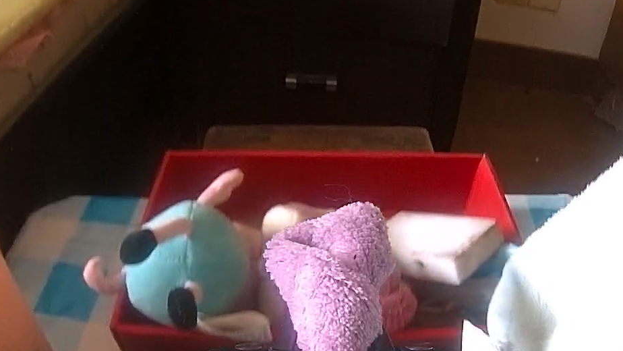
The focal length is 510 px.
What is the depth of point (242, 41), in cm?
80.3
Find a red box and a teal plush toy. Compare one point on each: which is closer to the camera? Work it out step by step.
Red box: pixel (392, 180), depth: about 43.5 cm
Teal plush toy: pixel (189, 262), depth: about 26.3 cm
Comparison: 26.3 < 43.5
Closer to the camera: teal plush toy
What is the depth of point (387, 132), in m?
0.597
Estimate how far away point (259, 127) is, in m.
0.591
